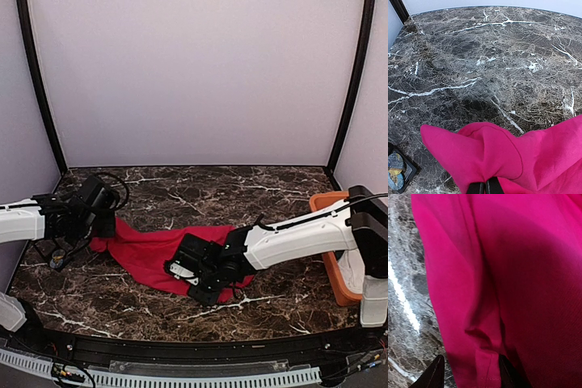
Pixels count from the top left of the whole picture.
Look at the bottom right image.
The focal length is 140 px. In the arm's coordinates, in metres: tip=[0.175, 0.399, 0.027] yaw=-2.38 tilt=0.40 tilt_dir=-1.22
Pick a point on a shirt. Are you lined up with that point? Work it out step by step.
Shirt: at (482, 315)
Spot straight below the gripper: (470, 357)
Gap right in the image: about 0.010 m
Gap up in the image: about 0.035 m
Image right, in the arm's axes = (cos(yaw), sin(yaw)) = (cos(-2.38), sin(-2.38)) = (-0.724, -0.690)
Image up, in the arm's axes = (-sin(yaw), cos(yaw)) = (0.690, -0.724)
Move = gap right * image right + gap up * image up = 0.010 * (-0.724, -0.690) + 0.035 * (0.690, -0.724) = (0.017, -0.032) m
New position = tip + move = (0.175, 0.399) + (0.017, -0.032) = (0.192, 0.367) m
Distance to move = sqrt(0.017^2 + (-0.032)^2) = 0.036 m
Lined up (within 0.02 m)? 0.036 >= 0.02, so no
